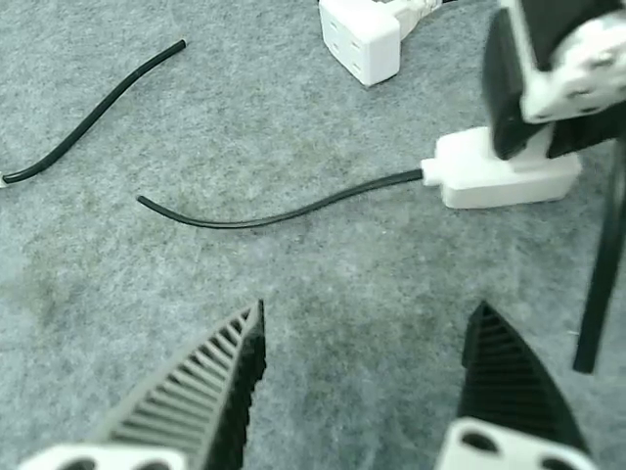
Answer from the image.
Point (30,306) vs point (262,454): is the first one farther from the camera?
Yep.
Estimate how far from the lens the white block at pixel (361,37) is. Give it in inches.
7.9 in.
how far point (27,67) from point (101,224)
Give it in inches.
5.9 in.
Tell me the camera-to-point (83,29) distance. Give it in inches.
11.4 in.
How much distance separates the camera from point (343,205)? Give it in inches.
7.6 in.
